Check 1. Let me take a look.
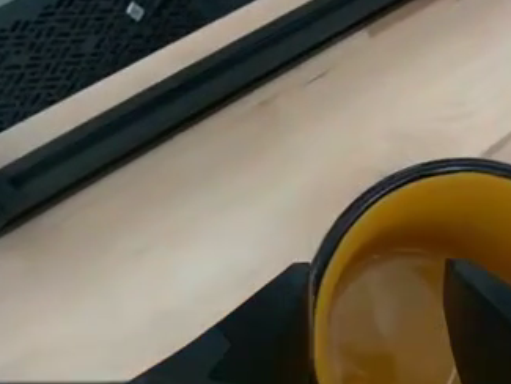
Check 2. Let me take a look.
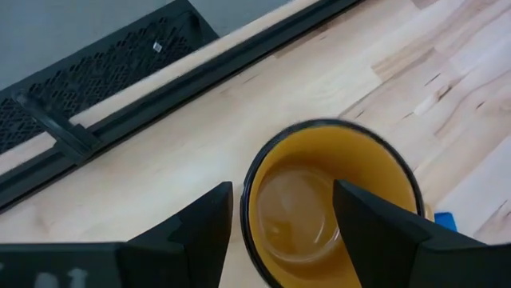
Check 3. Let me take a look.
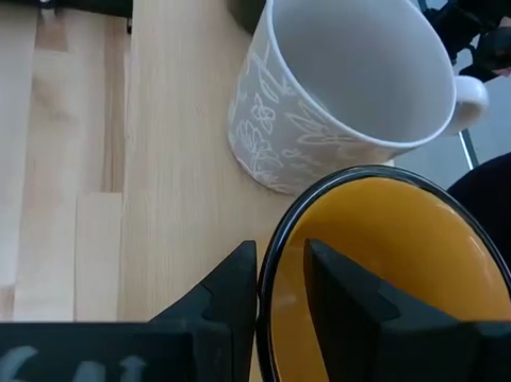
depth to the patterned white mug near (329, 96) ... 22 centimeters
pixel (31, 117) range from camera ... 33 centimeters
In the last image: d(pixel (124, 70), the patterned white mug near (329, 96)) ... 26 centimeters
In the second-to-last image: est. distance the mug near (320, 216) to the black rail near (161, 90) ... 20 centimeters
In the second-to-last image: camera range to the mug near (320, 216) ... 25 centimeters
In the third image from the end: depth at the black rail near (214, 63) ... 27 centimeters
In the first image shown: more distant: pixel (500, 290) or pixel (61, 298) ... pixel (61, 298)
